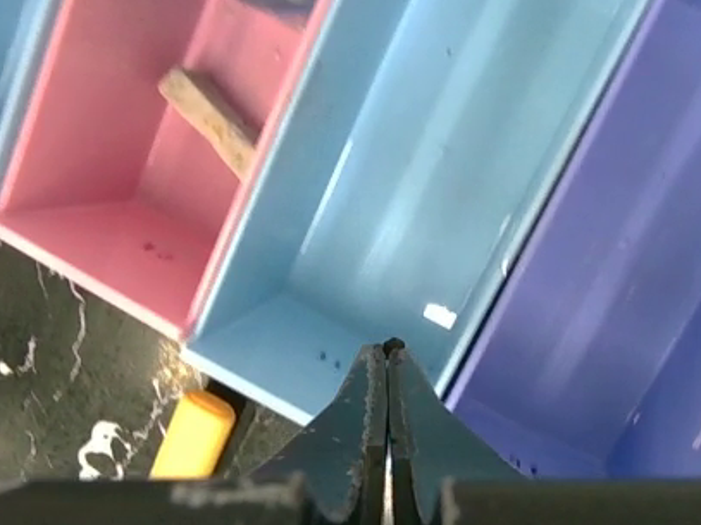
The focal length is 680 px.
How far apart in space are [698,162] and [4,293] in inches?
11.39

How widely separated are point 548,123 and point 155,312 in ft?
0.48

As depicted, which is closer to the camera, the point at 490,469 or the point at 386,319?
the point at 490,469

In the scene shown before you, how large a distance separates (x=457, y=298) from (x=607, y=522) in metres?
0.22

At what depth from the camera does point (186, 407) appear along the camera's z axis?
0.27 metres

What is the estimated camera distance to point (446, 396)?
0.618 ft

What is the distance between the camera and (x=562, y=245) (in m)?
0.24

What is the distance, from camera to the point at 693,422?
193 millimetres

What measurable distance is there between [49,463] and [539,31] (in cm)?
28.1

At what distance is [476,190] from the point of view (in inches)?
9.62

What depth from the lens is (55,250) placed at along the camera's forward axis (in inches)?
8.32

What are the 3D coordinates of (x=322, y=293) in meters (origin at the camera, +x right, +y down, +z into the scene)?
(-0.010, 0.012, 0.265)

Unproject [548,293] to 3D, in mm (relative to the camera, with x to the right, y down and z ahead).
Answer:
(72, 11, 242)

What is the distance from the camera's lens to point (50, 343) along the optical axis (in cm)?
30.6

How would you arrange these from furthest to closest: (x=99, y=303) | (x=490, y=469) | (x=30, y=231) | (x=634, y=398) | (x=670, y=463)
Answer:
(x=99, y=303)
(x=634, y=398)
(x=30, y=231)
(x=670, y=463)
(x=490, y=469)

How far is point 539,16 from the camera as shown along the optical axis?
9.05 inches

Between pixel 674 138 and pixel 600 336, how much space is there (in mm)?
74

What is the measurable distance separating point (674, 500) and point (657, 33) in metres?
0.23

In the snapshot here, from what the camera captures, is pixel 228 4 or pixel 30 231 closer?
pixel 30 231

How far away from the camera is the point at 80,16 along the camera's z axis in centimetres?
20.5

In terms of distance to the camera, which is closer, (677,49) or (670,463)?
(670,463)

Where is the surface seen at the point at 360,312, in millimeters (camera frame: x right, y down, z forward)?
(4, 19, 262)

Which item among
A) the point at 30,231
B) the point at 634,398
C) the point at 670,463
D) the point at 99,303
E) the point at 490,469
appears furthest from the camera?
the point at 99,303
